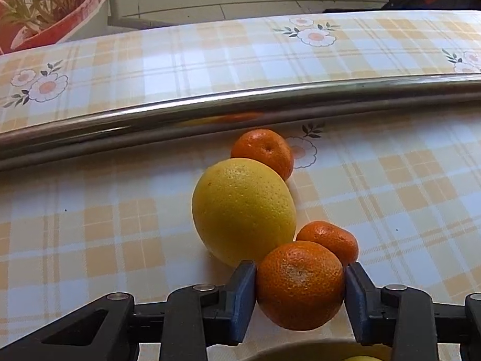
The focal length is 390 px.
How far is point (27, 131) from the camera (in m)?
0.223
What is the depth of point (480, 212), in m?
0.273
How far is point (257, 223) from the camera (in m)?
0.191
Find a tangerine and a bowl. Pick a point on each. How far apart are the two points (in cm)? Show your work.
Tangerine: pixel (301, 285), depth ~ 13.2 cm
Bowl: pixel (285, 358), depth ~ 16.9 cm
Gap across the image ~ 4.8 cm
Depth gap = 16.9 - 13.2 = 3.7 cm
Straight-line distance = sqrt(gap across the image**2 + depth gap**2) = sqrt(4.8**2 + 3.7**2) = 6.1 cm
